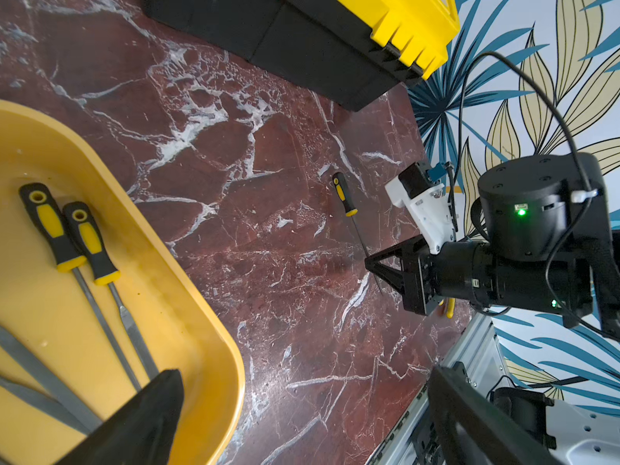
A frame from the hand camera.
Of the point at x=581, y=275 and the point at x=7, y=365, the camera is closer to the point at x=7, y=365.
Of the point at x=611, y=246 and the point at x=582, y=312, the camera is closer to the point at x=611, y=246.
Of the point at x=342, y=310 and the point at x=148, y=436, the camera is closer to the point at x=148, y=436.
